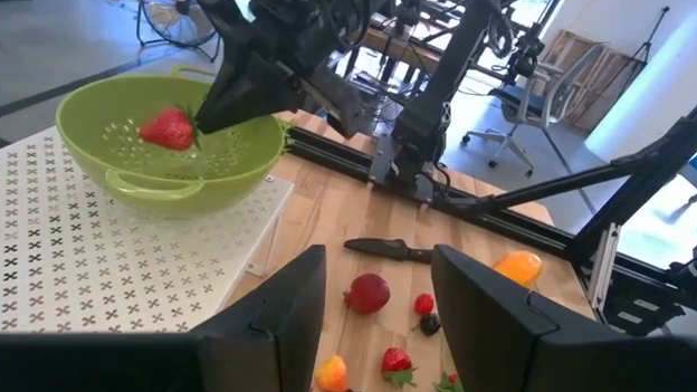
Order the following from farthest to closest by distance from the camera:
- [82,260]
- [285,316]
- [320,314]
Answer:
[82,260] > [320,314] > [285,316]

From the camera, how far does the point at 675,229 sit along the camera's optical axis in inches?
122.30

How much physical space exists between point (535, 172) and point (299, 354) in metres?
3.462

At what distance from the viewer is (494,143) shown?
338.2 centimetres

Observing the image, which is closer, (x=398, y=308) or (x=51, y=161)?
(x=51, y=161)

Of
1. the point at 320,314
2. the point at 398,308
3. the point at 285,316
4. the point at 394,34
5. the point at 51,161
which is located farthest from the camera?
the point at 394,34

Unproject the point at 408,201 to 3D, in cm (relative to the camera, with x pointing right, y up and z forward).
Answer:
(11.2, -1.1, 67.8)

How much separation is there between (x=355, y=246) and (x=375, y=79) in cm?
264.7

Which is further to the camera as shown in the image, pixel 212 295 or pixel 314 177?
pixel 314 177

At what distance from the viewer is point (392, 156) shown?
72.2cm

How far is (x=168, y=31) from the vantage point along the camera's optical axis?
289.5 cm

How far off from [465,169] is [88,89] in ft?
9.103

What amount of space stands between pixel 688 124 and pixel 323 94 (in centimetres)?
56.4

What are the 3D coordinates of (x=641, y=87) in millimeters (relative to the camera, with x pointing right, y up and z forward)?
(2767, 1022, 3346)

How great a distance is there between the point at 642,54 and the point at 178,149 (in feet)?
15.401

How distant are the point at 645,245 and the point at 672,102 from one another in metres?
1.439

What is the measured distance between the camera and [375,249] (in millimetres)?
528

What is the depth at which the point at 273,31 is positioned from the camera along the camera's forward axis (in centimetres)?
27.5

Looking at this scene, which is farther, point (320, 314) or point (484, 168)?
point (484, 168)

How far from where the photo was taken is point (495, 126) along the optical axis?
3494 millimetres

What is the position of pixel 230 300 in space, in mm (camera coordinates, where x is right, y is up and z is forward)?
(-130, -116, 399)

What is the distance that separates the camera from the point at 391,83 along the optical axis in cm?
301.0

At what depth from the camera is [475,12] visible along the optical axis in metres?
0.521
